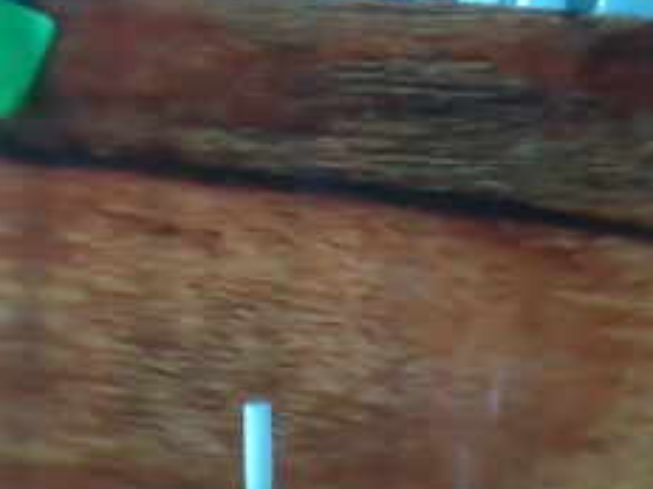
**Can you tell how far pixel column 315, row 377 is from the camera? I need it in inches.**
Maybe 15.7 inches.

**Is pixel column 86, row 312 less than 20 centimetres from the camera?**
No.

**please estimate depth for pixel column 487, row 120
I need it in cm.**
Somewhere near 38.0 centimetres.

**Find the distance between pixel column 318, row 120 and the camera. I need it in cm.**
38.9 centimetres, roughly.

